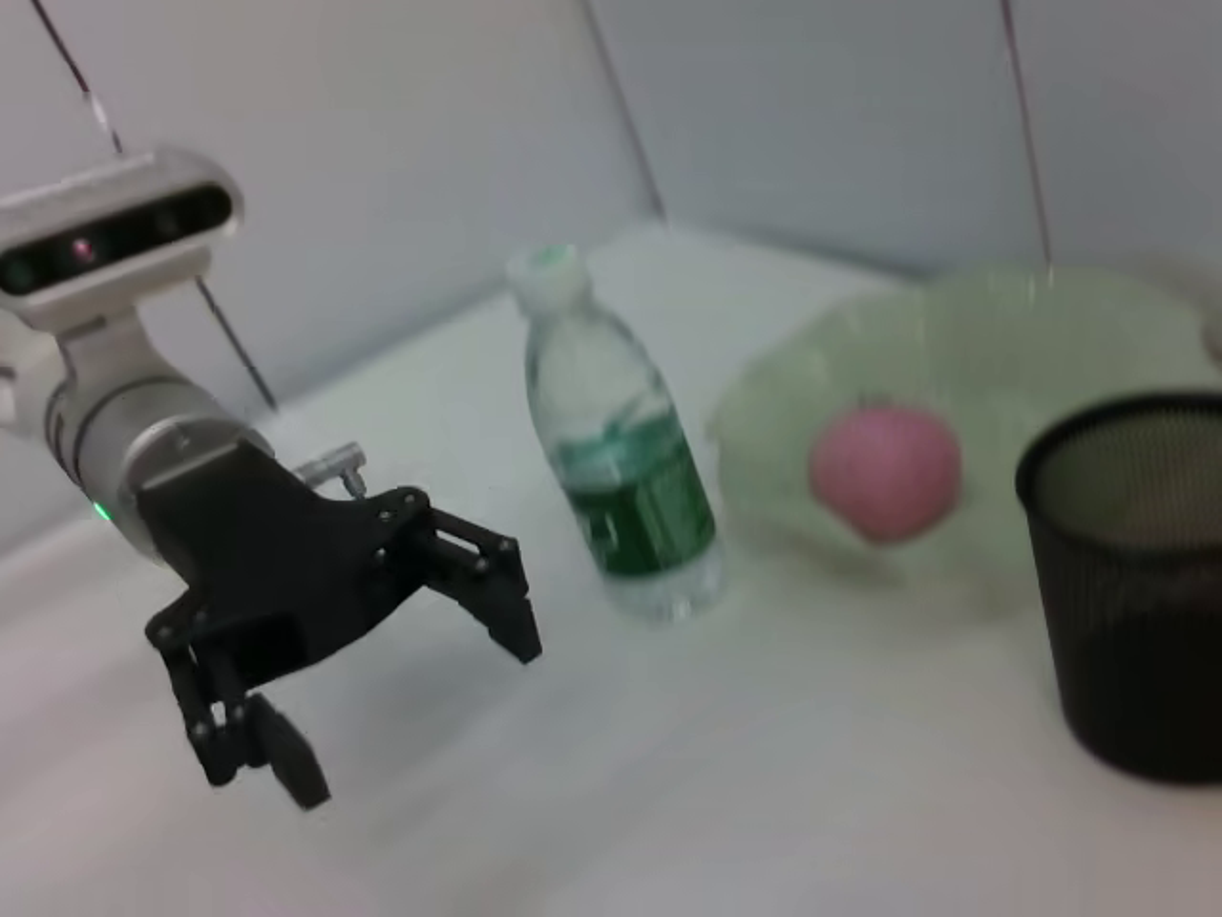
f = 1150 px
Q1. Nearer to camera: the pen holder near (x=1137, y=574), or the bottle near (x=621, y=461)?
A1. The pen holder is closer to the camera.

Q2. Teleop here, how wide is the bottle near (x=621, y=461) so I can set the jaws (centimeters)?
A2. Approximately 5.9 cm.

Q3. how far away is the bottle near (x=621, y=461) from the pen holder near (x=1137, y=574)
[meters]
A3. Somewhere around 0.211 m.

